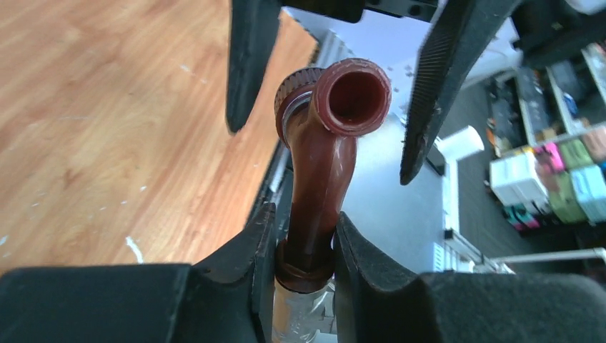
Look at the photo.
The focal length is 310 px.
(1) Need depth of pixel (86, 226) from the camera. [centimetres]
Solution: 31.4 centimetres
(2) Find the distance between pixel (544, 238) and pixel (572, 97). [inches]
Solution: 71.3 inches
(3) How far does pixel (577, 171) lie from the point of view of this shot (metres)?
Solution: 3.266 metres
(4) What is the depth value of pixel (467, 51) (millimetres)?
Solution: 101 millimetres
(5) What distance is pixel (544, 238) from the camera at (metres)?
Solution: 3.856 metres
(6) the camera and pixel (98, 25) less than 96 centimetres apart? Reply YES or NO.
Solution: YES
